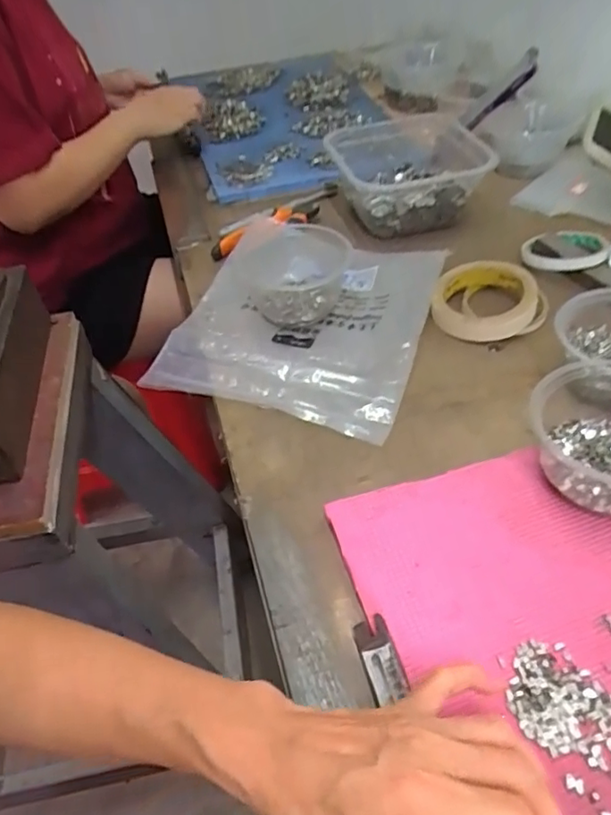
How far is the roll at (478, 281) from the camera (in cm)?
56.8
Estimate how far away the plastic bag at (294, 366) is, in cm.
58.1
